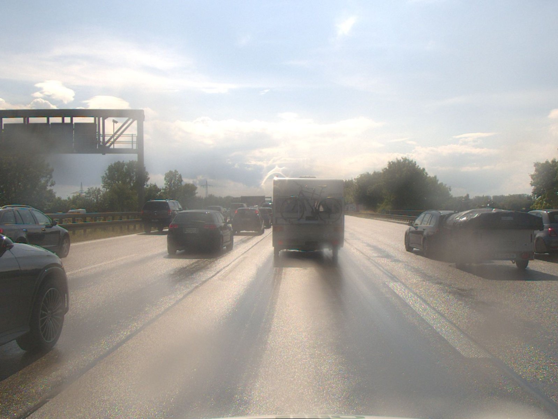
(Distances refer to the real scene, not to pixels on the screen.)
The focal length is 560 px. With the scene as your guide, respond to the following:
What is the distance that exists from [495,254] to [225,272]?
252 inches

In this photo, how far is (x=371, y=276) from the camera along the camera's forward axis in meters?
12.7

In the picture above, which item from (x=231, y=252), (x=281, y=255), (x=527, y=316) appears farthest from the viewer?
(x=231, y=252)

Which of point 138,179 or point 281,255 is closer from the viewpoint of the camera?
point 281,255

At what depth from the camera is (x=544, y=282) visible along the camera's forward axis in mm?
11328

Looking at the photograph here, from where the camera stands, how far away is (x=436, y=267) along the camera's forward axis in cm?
1428

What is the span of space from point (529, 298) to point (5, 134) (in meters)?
40.3

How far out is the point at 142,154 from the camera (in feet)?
131

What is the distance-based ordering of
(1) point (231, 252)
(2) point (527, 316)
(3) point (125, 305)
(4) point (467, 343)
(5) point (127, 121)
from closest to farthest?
1. (4) point (467, 343)
2. (2) point (527, 316)
3. (3) point (125, 305)
4. (1) point (231, 252)
5. (5) point (127, 121)

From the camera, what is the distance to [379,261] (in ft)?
52.6

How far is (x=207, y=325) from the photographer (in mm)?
7321

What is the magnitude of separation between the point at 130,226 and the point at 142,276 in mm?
24658

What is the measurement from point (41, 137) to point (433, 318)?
38.9 meters

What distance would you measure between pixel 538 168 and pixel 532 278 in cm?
3149

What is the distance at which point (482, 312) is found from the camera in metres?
8.21

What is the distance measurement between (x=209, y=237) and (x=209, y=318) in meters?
9.89

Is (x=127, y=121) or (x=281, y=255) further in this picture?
(x=127, y=121)

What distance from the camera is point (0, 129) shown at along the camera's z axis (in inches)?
1612

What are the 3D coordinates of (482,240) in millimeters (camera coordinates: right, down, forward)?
(4818, 690, 13214)

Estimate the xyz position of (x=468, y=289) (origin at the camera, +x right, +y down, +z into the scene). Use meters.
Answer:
(3.62, 1.46, 10.71)

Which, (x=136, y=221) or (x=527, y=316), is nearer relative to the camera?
(x=527, y=316)

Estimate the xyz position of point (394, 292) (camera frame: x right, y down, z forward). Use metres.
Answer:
(2.09, 1.43, 10.16)

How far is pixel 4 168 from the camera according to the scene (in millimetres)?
62059
